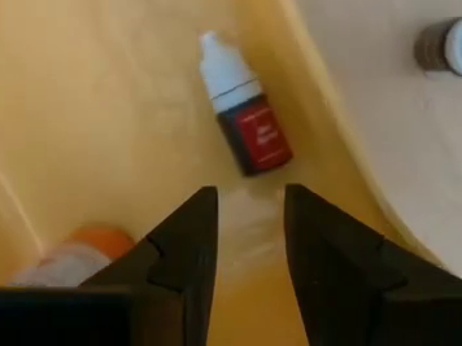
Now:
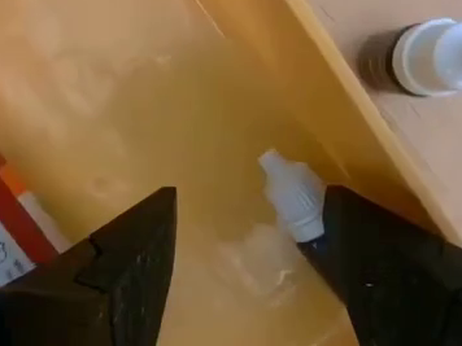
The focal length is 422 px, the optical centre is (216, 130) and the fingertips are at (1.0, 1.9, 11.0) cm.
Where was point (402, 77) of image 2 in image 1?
[452, 58]
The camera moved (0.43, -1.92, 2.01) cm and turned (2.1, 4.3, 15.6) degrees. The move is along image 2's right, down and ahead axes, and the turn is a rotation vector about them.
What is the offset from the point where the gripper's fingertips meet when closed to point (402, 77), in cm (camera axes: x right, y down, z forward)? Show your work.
In image 1: (452, 58)
Lens distortion: small
Without the rotation = (452, 58) rotated by (-2.1, -4.3, -15.6) degrees = (386, 22)
Shift in y = 22 - 77 = -55 px
Pixels from centre = 22 - 130 = -108 px
Depth = (focal length * move down - pixels from centre * move ahead) / shift = (422 * (-1.92) - (-108) * 2.01) / (-55) = (-810.24 - (-217.08)) / (-55) = -593.16 / (-55) = 10.8 cm
Right of the camera = (x - centre x) * depth / focal length = (402 - 216) * 10.8 / 422 = 4.8 cm
Down from the camera = (y - centre y) * depth / focal length = (77 - 130) * 10.8 / 422 = -1.4 cm
Offset = (right, down, depth) - fingertips = (4.8, -1.4, 10.8) - (1.0, 1.9, 11.0) = (3.8, -3.3, -0.2) cm
If I closed now, would that point be between the fingertips? no
